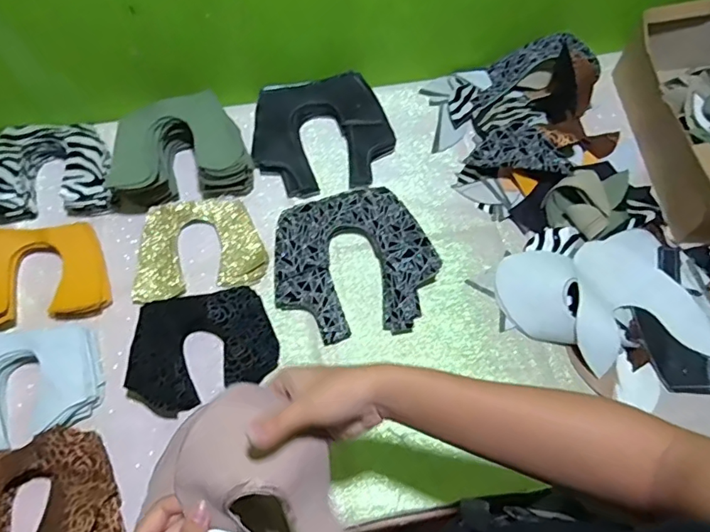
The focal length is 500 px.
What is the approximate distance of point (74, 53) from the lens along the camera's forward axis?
0.67m

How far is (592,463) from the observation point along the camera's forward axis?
339 millimetres

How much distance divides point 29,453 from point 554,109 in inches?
30.17

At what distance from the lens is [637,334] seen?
1.955 feet

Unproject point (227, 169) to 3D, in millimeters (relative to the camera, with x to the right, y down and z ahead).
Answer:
(-164, -124, 650)

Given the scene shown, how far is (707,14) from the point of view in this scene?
76.4 centimetres

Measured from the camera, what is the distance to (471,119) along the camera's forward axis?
0.75 meters

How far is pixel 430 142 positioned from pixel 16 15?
552 millimetres

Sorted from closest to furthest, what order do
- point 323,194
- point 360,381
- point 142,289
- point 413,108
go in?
point 360,381, point 142,289, point 323,194, point 413,108

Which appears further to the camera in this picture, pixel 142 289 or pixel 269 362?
pixel 142 289

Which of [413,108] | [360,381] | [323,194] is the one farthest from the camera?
[413,108]

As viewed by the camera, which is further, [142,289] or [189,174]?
[189,174]

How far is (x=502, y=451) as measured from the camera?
0.36 metres

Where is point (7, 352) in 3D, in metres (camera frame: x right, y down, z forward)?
(-0.386, 0.097, 0.560)

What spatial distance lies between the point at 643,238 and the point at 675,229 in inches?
2.40

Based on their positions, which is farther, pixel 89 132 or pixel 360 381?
pixel 89 132

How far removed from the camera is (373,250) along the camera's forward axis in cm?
64.9

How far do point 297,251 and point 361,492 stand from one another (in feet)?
0.93

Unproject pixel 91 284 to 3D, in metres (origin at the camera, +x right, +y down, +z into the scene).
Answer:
(-0.332, 0.023, 0.636)

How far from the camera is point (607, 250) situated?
628mm

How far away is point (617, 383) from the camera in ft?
1.87

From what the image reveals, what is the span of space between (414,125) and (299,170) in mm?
197

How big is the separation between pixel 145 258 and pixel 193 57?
0.962 feet
